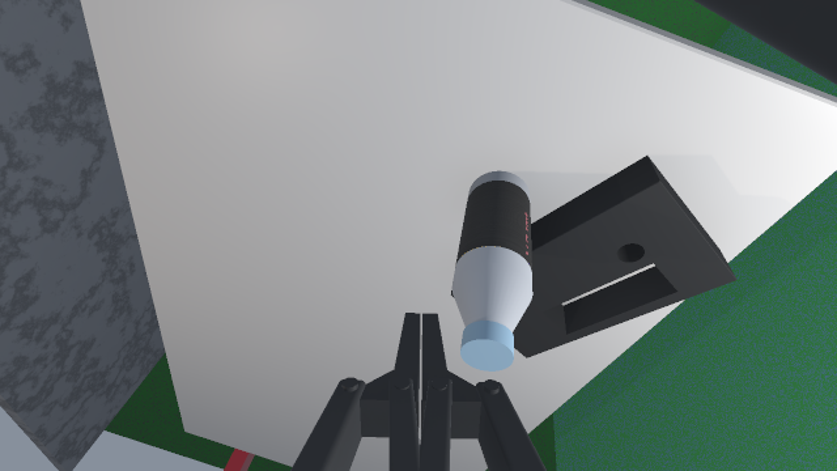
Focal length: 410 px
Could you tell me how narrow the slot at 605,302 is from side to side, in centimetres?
approximately 4 cm
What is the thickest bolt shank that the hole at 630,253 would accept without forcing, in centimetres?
approximately 2 cm
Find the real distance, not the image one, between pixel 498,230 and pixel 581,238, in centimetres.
approximately 8 cm
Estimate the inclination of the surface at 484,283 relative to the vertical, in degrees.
approximately 22°
